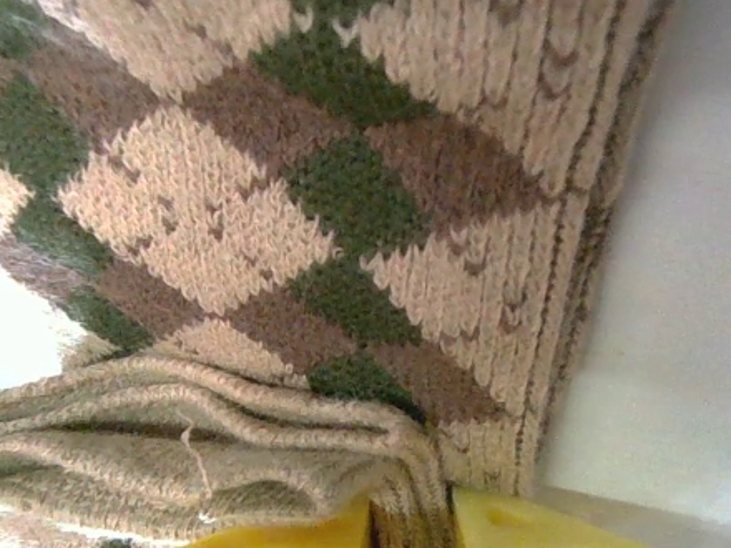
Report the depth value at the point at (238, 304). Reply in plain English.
From the viewpoint of this photo, the point at (238, 304) is 79 mm away.
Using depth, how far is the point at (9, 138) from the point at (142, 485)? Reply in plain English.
A string stretched from the point at (9, 138) to the point at (142, 485) would measure 45 mm.
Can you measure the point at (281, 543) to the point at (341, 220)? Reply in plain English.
The point at (281, 543) and the point at (341, 220) are 37 mm apart.
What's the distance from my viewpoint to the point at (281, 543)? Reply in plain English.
Along the camera's viewing axis, the point at (281, 543) is 73 mm out.
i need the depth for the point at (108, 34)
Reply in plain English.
The z-distance from the camera to the point at (108, 34) is 65 mm.
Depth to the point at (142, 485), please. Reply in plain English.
Relative to the camera, the point at (142, 485) sits at a depth of 84 mm.
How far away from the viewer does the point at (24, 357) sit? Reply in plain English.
From where the picture was taken, the point at (24, 357) is about 135 mm away.
